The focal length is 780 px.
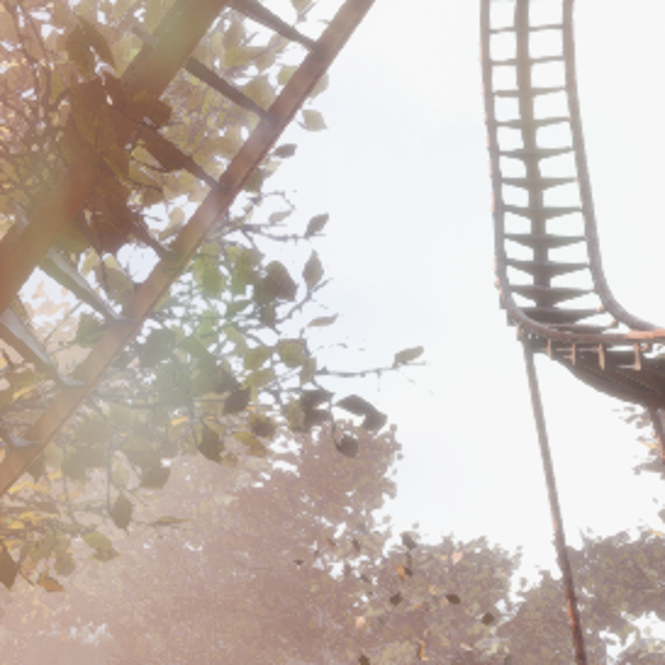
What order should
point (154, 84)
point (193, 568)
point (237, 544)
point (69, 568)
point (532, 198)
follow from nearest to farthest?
1. point (154, 84)
2. point (69, 568)
3. point (532, 198)
4. point (237, 544)
5. point (193, 568)

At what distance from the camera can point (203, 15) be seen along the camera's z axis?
25.5ft

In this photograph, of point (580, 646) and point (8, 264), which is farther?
point (580, 646)

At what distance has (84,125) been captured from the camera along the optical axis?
25.1 feet

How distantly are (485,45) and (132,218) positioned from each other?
14267 mm

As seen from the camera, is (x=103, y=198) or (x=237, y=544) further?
(x=237, y=544)

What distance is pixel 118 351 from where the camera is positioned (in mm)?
8888

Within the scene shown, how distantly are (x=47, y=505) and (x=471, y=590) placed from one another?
61081 mm

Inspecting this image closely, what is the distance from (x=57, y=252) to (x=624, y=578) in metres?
65.3

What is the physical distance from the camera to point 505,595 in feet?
241

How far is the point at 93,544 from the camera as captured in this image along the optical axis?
17215 mm

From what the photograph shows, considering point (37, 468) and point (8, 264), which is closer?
point (8, 264)

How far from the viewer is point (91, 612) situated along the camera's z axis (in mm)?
76190

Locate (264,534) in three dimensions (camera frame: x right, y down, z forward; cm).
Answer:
(-605, 1638, 7097)

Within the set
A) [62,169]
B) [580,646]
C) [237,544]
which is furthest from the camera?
[237,544]

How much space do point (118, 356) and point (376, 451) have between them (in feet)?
193

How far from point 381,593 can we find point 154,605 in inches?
854

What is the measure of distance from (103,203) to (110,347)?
64.9 inches

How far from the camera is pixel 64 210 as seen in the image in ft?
26.7

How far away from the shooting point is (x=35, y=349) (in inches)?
343

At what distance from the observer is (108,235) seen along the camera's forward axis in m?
8.76

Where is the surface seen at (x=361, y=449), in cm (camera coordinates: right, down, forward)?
(217, 863, 6566)

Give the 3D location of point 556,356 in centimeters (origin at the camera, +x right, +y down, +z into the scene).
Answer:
(381, 27, 1384)
